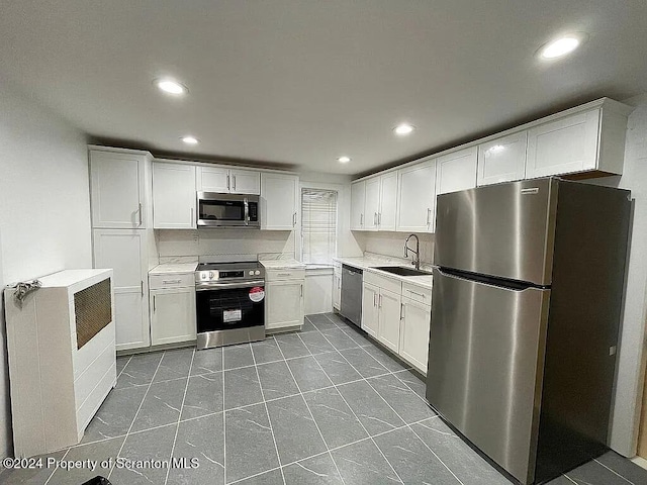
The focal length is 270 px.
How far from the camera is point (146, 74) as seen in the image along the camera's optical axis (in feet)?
5.12

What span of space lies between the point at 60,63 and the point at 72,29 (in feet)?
1.35

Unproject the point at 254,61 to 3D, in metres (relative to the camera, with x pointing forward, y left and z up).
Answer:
(1.41, 0.36, 0.95)

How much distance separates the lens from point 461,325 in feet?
6.23

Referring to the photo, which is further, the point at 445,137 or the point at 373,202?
the point at 373,202

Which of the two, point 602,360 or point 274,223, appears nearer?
point 602,360

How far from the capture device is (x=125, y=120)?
2.29m

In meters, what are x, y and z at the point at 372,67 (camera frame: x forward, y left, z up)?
(1.45, -0.26, 0.94)

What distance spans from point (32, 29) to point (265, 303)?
9.79 ft

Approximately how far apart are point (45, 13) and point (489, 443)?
10.3ft

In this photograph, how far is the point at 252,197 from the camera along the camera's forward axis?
3.62m

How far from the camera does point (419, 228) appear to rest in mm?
3072

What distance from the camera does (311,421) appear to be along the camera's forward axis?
6.75 ft

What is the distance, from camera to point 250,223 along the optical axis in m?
3.63

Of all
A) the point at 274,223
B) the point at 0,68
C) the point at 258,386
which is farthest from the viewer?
the point at 274,223

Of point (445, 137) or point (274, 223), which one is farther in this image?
point (274, 223)

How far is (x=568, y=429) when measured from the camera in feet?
5.32

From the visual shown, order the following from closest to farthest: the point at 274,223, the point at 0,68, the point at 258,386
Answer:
the point at 0,68 < the point at 258,386 < the point at 274,223

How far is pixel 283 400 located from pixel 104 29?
2621 mm

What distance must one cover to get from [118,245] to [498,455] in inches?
145

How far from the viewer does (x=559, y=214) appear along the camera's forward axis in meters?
1.44

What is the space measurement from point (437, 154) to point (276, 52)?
6.77ft

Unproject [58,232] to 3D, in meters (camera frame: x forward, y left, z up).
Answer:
(2.19, 2.16, 0.08)
